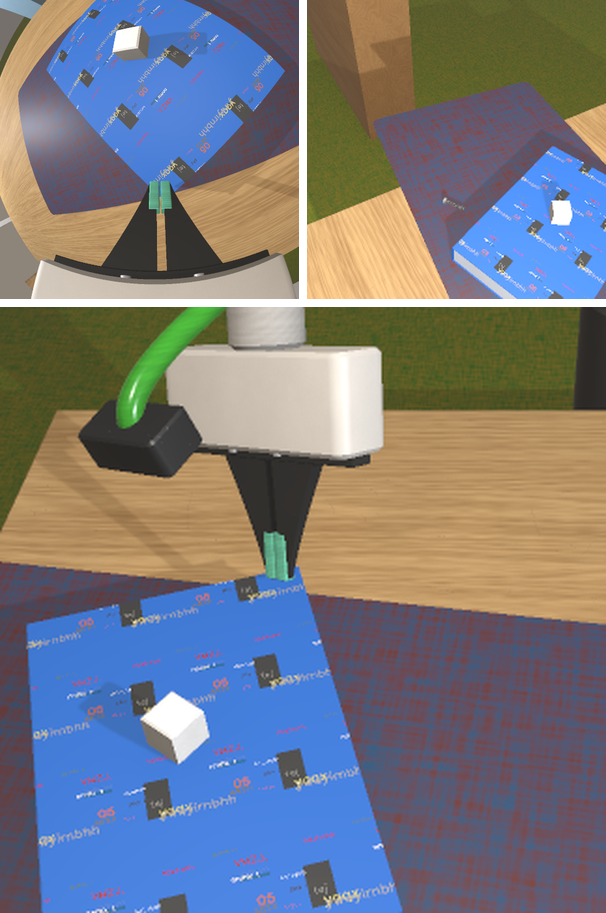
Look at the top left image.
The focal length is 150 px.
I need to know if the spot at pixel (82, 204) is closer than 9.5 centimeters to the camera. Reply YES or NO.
NO
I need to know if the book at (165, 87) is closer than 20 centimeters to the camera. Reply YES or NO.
YES
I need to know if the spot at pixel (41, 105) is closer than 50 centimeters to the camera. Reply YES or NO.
YES
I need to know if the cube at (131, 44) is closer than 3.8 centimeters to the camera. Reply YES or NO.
NO
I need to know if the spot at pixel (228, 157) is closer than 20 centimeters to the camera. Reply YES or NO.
YES
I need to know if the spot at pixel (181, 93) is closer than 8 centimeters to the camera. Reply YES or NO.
NO
